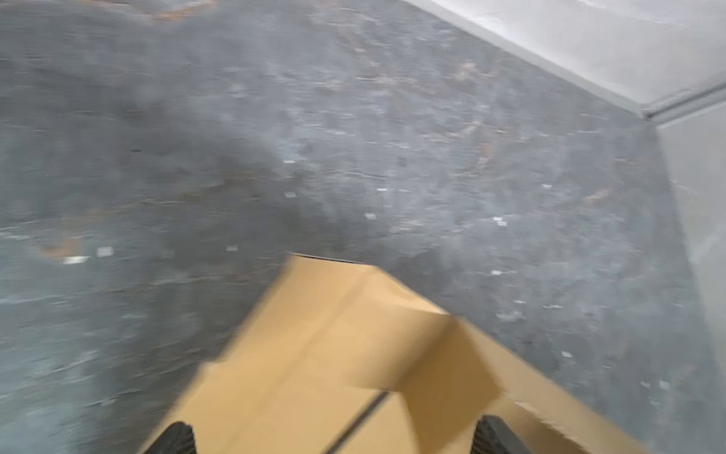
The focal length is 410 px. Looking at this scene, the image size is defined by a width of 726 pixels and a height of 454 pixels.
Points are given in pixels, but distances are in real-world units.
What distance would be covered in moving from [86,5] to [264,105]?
0.124 metres

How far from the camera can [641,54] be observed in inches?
24.50

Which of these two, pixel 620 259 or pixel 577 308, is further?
pixel 620 259

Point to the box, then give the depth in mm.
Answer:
(321, 360), 201 mm

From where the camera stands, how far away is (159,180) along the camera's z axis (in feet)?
0.810

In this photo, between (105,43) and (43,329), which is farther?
(105,43)

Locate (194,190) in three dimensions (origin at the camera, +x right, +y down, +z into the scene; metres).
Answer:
(-0.110, -0.022, 0.258)

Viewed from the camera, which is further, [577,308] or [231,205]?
[577,308]

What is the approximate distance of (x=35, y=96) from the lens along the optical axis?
217 mm

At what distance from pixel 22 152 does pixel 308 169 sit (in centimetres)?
17.5

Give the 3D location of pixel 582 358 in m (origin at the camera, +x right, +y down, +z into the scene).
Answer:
(0.234, 0.131, 0.464)

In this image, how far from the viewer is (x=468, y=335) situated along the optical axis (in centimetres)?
20.0

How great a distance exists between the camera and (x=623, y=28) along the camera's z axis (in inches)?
22.12

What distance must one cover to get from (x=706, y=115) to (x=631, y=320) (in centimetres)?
42.2

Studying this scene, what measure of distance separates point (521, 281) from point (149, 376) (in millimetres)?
349

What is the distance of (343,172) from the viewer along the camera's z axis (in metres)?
0.331

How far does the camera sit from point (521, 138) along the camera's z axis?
488 millimetres

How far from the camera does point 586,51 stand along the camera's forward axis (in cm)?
60.0
